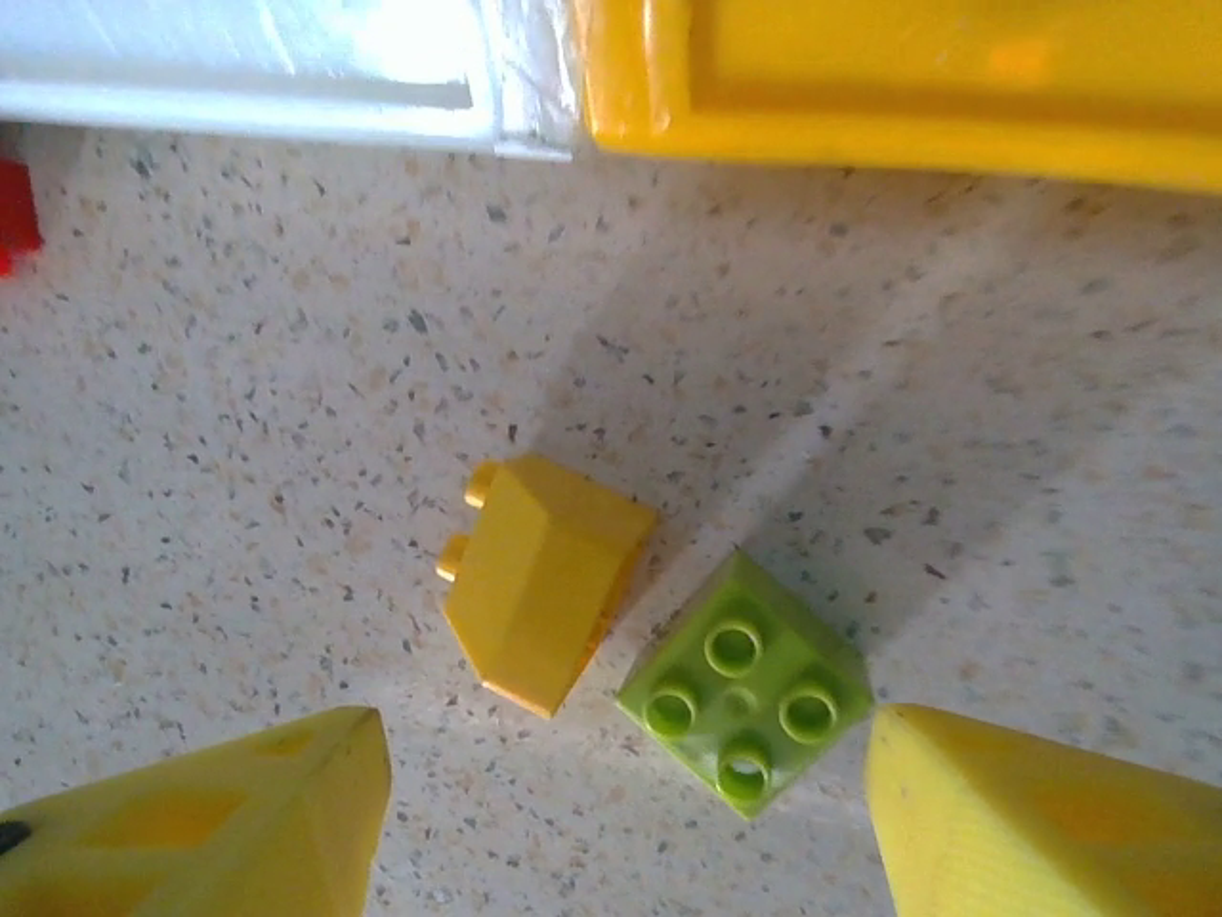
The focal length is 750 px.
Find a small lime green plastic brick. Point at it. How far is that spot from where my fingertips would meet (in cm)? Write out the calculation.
Where the fingertips would meet: at (625, 744), depth ≈ 9.3 cm
Small lime green plastic brick: at (745, 682), depth ≈ 12.4 cm
Ahead = object depth − fingertip depth = 12.4 − 9.3 = 3.1 cm
Right of the fingertips ≈ 2.0 cm
Down from the fingertips ≈ 0.1 cm
Total distance = √(ahead² + right² + down²) = √(3.1² + 2.0² + 0.1²) = 3.7 cm
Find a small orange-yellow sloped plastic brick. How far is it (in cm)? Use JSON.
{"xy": [541, 579], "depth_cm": 11.8}
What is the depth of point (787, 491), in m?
0.14
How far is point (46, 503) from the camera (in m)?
0.18
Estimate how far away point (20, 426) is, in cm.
17.6
